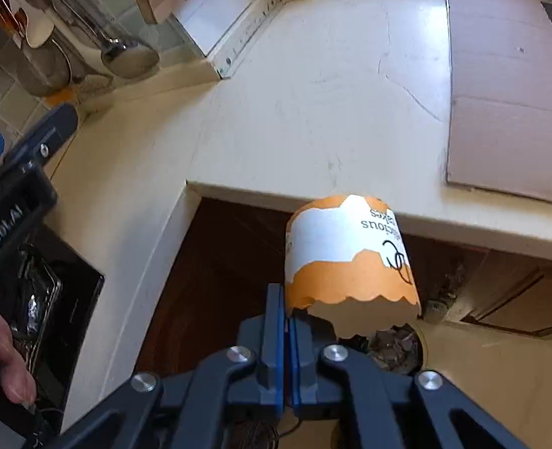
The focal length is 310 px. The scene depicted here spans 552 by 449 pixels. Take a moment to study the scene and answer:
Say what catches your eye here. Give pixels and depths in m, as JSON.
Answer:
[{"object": "paper cup", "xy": [350, 258], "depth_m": 0.105}, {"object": "worktop", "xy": [323, 103], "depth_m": 0.320}, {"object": "round bin", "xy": [398, 349], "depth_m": 0.731}]

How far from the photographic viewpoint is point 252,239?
53.8cm

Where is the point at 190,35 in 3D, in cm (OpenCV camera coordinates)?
(-12.7, -27.6, 37.7)

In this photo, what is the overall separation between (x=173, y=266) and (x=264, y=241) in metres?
0.21

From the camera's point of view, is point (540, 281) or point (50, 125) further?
point (540, 281)

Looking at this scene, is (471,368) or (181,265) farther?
(471,368)

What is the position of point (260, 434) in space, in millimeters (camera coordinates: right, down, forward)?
(-47, 612, 744)

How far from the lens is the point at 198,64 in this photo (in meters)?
0.42

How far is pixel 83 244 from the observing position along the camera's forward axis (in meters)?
0.42

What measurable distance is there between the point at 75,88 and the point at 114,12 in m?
0.23

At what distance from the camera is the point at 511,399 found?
59.1cm

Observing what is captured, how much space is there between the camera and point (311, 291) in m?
0.10

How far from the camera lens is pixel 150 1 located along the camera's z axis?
0.27m

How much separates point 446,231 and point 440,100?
13.5 centimetres

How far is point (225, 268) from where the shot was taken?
49.6cm

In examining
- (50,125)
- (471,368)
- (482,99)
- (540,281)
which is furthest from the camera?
(471,368)

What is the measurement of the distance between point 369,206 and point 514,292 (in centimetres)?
41.1

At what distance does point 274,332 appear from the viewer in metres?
0.09
